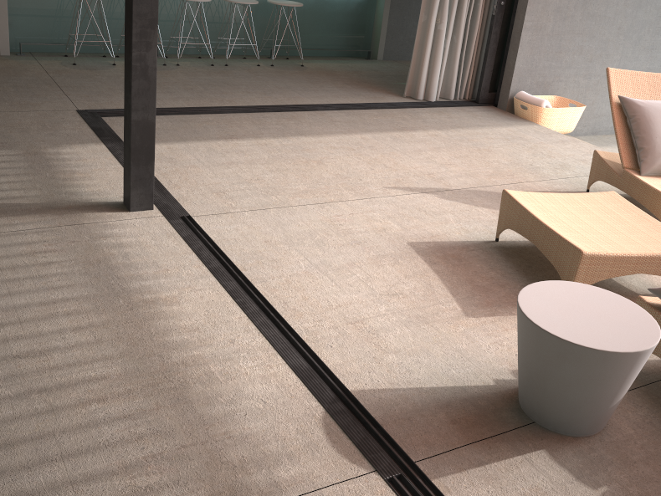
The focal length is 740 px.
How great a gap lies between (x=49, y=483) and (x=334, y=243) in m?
1.97

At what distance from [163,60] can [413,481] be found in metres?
5.87

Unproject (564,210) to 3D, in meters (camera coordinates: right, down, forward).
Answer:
(1.20, -0.19, 3.77)

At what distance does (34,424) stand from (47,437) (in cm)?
7

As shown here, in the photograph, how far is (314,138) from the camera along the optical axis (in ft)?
17.7

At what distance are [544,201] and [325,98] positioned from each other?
3.10m

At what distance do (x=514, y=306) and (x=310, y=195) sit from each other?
149 centimetres

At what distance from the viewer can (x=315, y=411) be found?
246cm

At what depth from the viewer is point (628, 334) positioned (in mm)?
2389

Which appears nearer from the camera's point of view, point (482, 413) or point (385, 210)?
point (482, 413)

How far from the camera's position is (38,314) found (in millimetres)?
2812

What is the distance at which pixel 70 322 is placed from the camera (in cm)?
279

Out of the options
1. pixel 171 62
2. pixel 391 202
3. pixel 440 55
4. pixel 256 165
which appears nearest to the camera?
pixel 391 202

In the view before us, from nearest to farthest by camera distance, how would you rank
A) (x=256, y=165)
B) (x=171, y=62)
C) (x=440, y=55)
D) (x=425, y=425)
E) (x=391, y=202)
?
(x=425, y=425)
(x=391, y=202)
(x=256, y=165)
(x=440, y=55)
(x=171, y=62)

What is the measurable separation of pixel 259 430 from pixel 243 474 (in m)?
0.20

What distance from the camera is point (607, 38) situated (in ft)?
23.7

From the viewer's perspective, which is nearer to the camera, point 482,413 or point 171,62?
point 482,413

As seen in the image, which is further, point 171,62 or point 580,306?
point 171,62

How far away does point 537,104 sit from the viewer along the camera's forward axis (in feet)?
21.7

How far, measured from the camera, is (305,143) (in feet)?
17.3

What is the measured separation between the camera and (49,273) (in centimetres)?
311

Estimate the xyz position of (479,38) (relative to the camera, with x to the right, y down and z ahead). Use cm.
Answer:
(142, -200, 692)

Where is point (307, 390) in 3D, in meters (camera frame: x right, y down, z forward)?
(-0.08, 0.49, 2.57)
